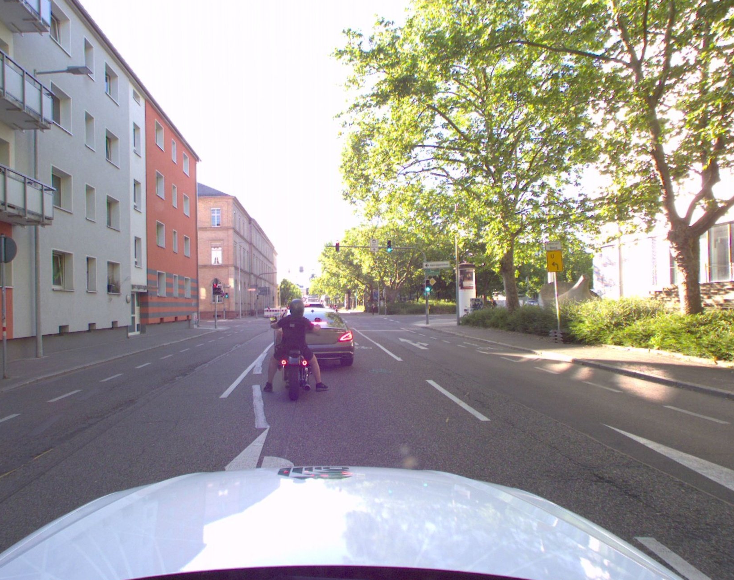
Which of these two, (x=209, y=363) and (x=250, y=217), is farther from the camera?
(x=250, y=217)

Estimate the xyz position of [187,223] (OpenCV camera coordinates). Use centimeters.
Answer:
(-1228, -445, 2800)

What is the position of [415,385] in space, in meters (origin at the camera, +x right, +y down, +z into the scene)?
(0.82, 1.74, 8.18)

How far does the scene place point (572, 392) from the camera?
7.88 meters

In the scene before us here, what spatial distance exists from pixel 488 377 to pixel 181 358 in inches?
345

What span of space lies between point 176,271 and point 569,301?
20.9 meters

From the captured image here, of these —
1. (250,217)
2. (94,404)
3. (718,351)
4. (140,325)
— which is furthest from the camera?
(250,217)

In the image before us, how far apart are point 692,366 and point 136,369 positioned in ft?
41.9

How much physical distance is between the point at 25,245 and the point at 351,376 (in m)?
10.5

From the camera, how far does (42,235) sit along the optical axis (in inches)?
490

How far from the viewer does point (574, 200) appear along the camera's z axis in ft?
73.1

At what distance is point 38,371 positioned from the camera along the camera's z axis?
9572 mm

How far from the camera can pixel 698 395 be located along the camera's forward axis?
315 inches

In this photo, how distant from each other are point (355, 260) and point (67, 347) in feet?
157

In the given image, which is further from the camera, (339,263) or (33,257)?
(339,263)

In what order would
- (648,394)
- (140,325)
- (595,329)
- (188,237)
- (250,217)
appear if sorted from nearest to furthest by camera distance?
(648,394), (595,329), (140,325), (188,237), (250,217)

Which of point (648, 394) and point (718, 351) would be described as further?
point (718, 351)

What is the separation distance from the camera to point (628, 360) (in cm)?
1146

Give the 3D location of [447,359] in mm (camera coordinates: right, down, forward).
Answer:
(2029, 1845, 12001)

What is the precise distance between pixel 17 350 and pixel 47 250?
3.25m

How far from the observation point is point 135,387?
8131 millimetres

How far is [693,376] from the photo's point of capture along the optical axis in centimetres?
926

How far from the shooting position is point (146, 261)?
20944 millimetres
